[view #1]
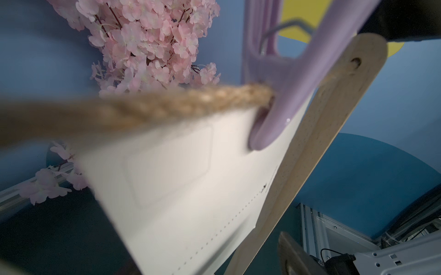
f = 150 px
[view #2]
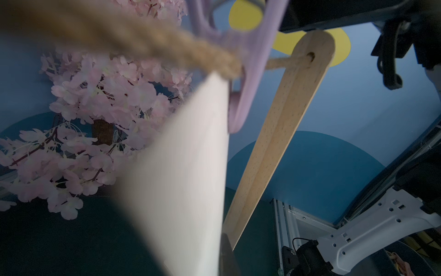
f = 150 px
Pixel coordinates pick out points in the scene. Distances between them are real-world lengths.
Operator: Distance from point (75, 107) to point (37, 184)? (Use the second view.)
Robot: around 13.9 centimeters
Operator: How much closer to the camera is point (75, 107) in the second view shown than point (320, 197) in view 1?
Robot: 30.8 centimeters
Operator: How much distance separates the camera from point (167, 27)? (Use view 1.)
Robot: around 30.1 centimeters
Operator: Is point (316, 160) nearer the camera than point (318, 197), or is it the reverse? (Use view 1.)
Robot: point (316, 160)
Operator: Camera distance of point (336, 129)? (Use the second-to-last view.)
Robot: around 11.7 centimeters
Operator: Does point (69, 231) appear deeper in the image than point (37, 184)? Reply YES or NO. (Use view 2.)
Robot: YES
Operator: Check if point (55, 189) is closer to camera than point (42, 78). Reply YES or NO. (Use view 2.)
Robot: YES
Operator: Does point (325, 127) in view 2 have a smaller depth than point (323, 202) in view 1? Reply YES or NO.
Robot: YES
